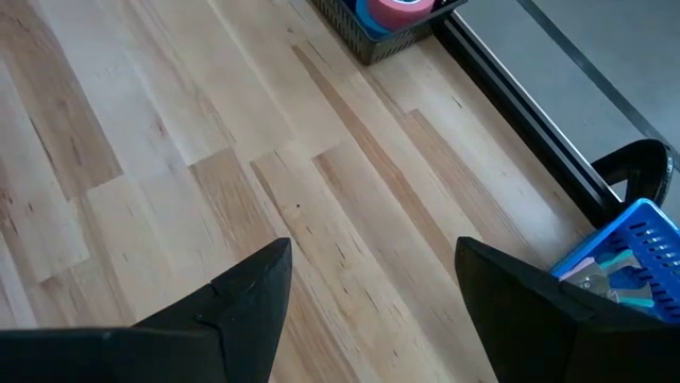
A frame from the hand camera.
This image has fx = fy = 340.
What forward advance puts the fingertips level with the blue roll seen at [376, 31]?
Answer:
253 millimeters
hand lined up w/ the blue roll seen at [376, 31] to within 40 millimeters? Write 1 for yes and 0 for no.
Answer:
0
Please say if the blue bin seen at [643, 232] is on the left or right of the tool.
Answer:
right
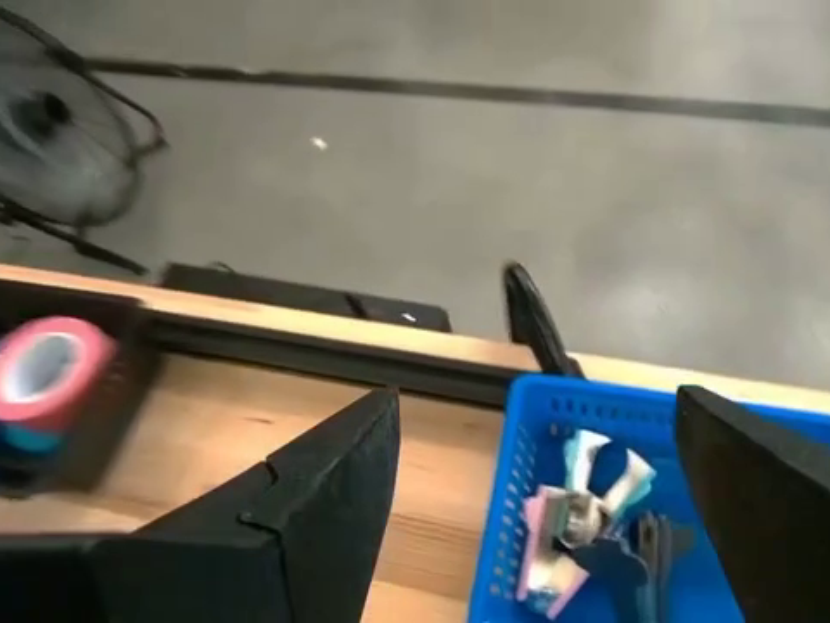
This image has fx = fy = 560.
What forward advance puts the fingertips level with the pink tape roll seen at [54, 353]?
Answer:
182 millimeters
Please say if the pink tape roll seen at [54, 353] is on the left or right of the tool.
Answer:
left
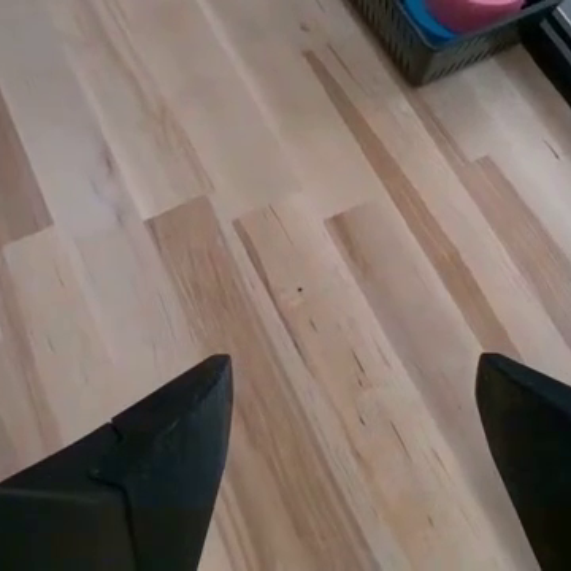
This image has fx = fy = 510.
What forward advance puts the fingertips level with the black bin seen at [425, 62]?
Answer:
230 millimeters
Please say if the black bin seen at [425, 62] is on the left or right of the tool.
Answer:
right
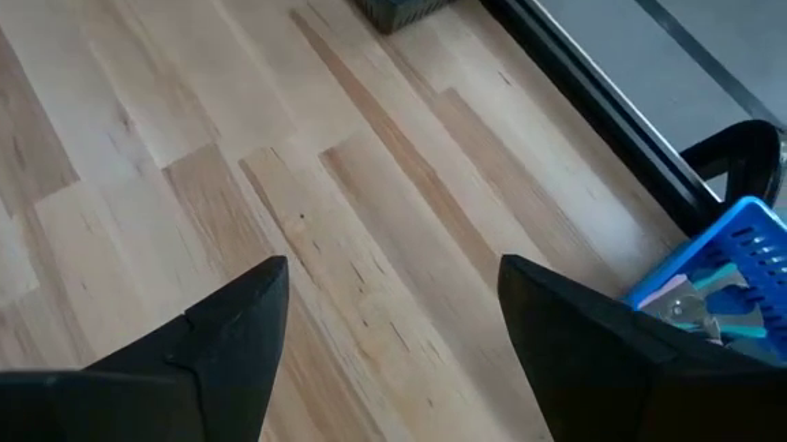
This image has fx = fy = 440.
What forward advance puts the fingertips level with the blue bin seen at [742, 242]?
Answer:
141 millimeters
Please say if the blue bin seen at [742, 242] is on the left or right of the tool.
Answer:
right
